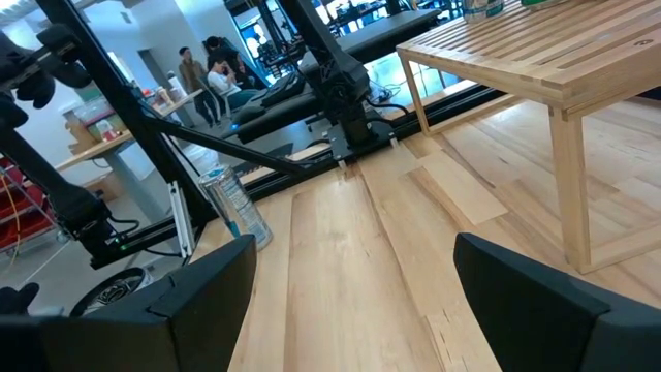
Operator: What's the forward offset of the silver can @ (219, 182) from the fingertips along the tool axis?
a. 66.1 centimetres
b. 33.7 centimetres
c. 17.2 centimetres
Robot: b.
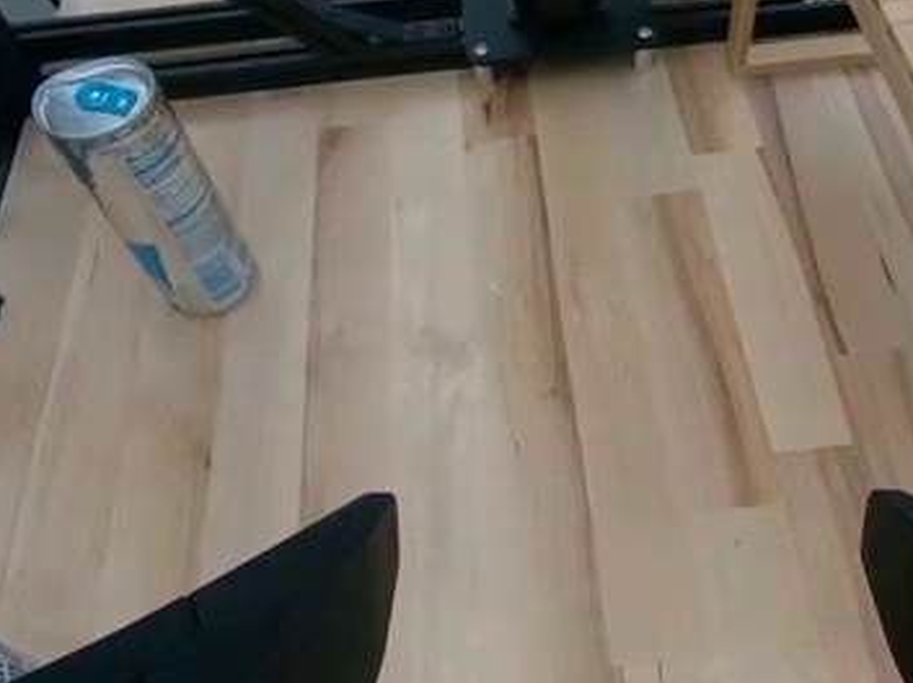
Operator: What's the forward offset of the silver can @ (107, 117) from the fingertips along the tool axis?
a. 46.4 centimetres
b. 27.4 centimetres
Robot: b.
